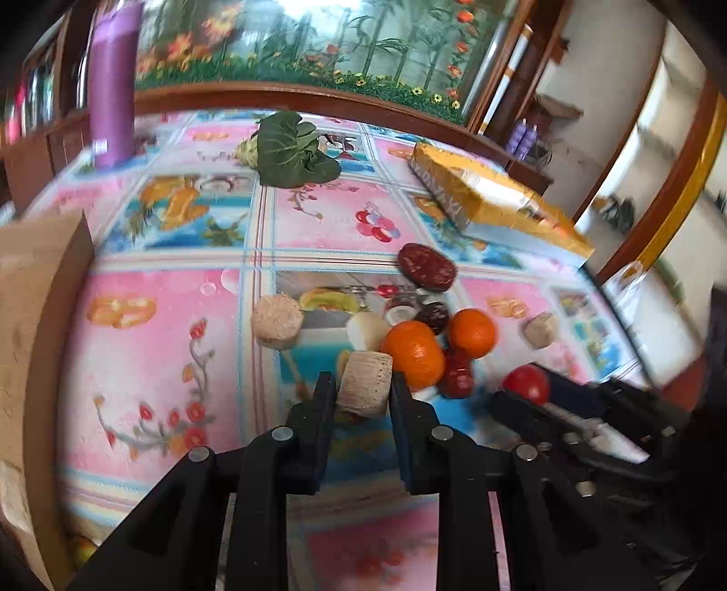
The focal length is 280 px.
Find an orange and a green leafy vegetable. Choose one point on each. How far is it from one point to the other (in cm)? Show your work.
Orange: pixel (412, 345), depth ≈ 12.9 cm
Green leafy vegetable: pixel (286, 157), depth ≈ 23.2 cm
Difference across the image ≈ 18.7 cm
Depth difference = 23.2 - 12.9 = 10.3 cm
Distance = √(difference across the image² + depth difference²) = √(18.7² + 10.3²) = 21.3 cm
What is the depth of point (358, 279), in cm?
18.8
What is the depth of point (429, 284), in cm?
19.1
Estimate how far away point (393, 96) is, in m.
0.98
